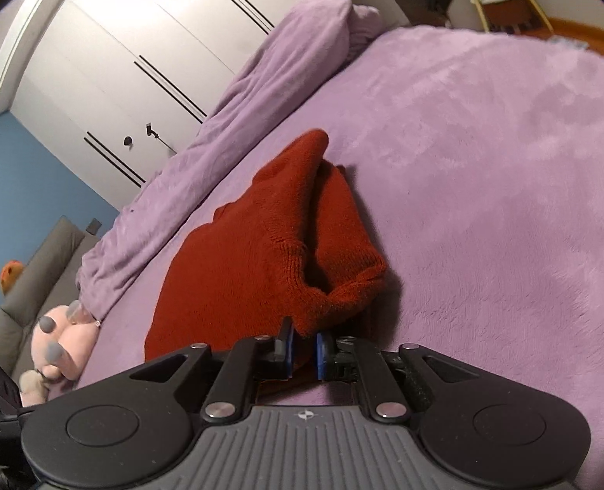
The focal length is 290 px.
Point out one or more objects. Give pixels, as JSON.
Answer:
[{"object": "heaped duvet", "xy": [225, 122]}, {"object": "sweater", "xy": [263, 266]}]

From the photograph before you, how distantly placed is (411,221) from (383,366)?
4.84 inches

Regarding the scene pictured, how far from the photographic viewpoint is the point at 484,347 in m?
0.098

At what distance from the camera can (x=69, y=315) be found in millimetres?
834

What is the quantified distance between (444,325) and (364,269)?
48 mm

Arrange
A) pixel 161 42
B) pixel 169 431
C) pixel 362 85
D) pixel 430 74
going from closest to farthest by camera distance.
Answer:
pixel 169 431 < pixel 430 74 < pixel 362 85 < pixel 161 42

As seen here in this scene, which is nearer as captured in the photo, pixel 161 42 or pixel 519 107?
pixel 519 107

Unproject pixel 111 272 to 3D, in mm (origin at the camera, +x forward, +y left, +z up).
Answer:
(882, 687, -93)

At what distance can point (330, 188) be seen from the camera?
0.626 feet

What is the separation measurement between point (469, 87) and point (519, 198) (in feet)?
0.515

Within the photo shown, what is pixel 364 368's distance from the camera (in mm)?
75

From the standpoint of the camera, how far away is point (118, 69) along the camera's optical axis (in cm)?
153.6

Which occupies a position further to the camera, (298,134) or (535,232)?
(298,134)

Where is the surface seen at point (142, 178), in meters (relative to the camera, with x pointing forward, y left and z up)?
(2.125, 1.330, 0.570)

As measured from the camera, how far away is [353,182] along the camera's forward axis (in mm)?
254

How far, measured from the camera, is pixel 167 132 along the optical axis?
1.925 m

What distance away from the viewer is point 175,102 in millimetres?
1791

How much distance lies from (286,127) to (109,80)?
2.025 m
